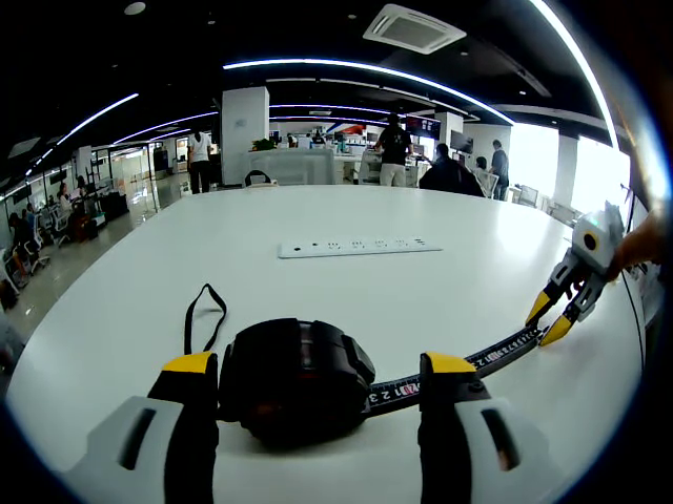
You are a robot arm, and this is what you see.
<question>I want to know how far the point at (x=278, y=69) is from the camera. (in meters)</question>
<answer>I'd estimate 3.423 meters.</answer>
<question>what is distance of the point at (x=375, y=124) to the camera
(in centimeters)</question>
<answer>544.3 centimeters.</answer>
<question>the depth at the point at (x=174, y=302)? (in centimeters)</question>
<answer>Estimated at 22.2 centimeters.</answer>
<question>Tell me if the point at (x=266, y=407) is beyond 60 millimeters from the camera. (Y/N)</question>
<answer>Y</answer>
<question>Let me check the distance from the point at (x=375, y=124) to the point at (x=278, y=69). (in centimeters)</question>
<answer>~316.0 centimeters</answer>
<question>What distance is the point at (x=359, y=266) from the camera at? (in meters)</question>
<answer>That's 0.318 meters.</answer>
